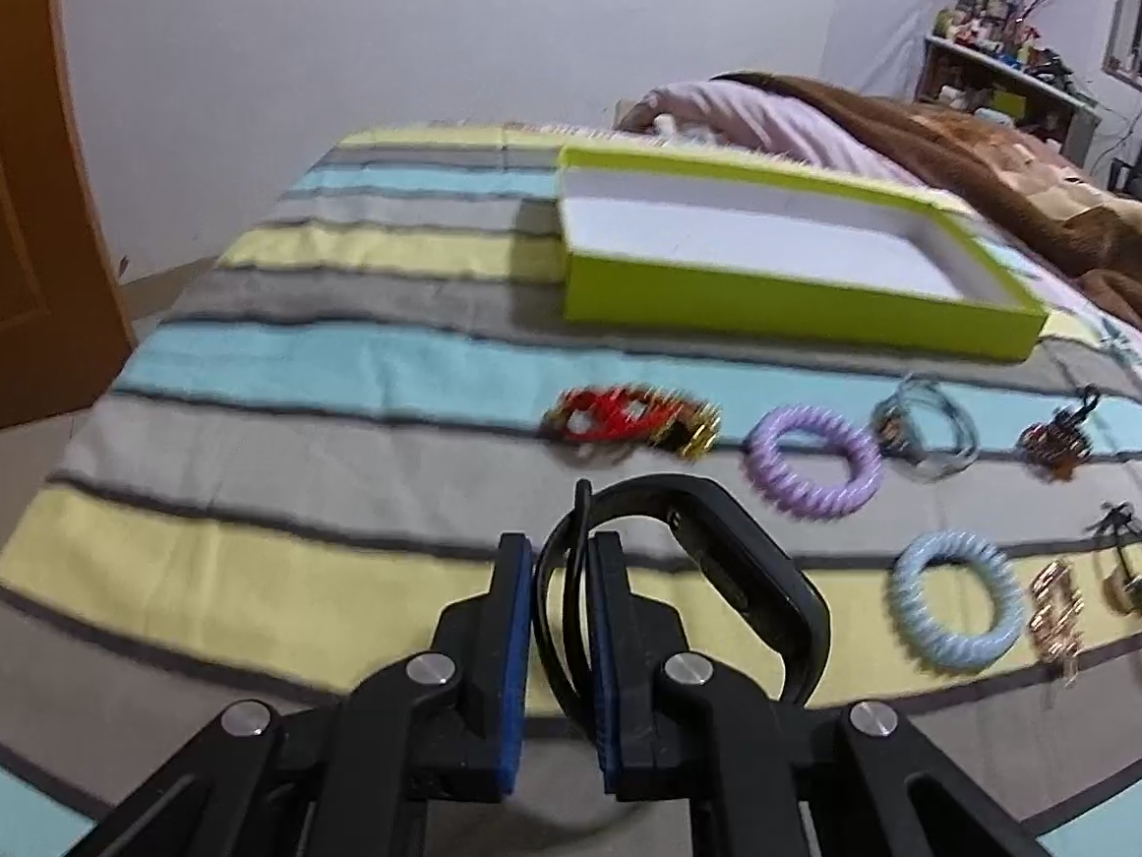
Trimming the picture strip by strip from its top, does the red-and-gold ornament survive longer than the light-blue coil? no
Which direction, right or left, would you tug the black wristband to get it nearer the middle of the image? left
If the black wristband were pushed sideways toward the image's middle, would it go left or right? left
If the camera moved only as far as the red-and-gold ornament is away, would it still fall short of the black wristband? no
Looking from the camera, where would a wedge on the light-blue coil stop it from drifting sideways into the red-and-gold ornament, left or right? left
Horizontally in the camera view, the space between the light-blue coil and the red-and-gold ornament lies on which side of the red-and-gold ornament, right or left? right
